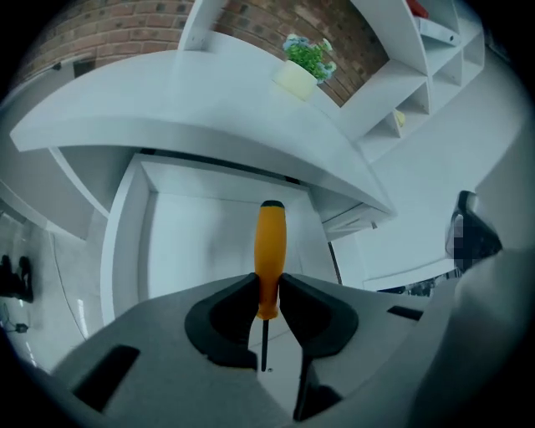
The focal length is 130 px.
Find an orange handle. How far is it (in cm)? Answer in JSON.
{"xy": [270, 242], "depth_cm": 9.8}
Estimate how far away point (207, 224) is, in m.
0.22
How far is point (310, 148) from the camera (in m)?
0.11
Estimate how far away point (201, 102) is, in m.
0.06
